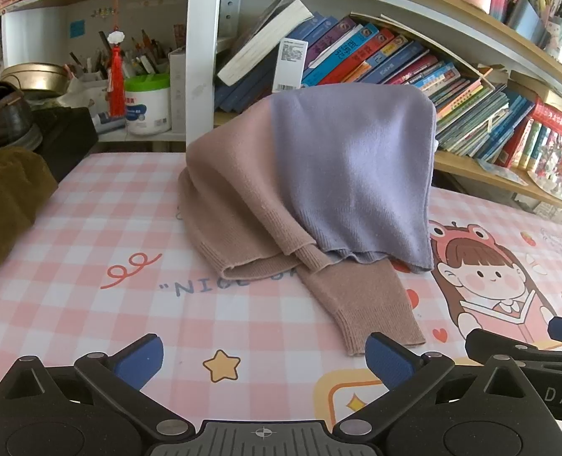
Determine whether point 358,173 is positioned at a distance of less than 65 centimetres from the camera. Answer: Yes
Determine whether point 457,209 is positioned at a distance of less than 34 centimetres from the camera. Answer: No
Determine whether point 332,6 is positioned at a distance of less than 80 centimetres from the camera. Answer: Yes
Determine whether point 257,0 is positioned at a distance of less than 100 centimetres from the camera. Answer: Yes
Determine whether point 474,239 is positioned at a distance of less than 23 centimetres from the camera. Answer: No
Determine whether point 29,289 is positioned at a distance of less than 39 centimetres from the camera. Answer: Yes
